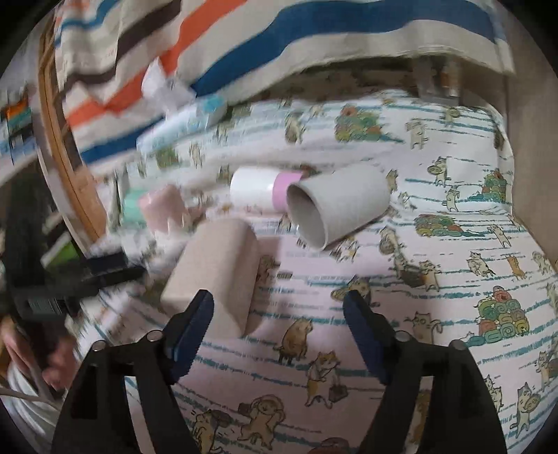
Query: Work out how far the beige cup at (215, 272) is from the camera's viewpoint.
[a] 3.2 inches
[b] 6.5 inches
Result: [b] 6.5 inches
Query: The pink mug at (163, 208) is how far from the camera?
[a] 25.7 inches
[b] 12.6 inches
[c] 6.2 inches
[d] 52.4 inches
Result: [b] 12.6 inches
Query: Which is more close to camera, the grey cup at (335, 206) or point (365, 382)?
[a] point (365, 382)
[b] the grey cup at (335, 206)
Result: [a] point (365, 382)
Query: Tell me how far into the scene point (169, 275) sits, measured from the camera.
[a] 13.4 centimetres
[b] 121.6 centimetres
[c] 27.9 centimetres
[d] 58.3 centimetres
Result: [c] 27.9 centimetres
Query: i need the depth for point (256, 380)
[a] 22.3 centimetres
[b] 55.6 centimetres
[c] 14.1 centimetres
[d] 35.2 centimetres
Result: [c] 14.1 centimetres
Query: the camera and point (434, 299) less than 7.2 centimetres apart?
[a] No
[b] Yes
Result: [a] No
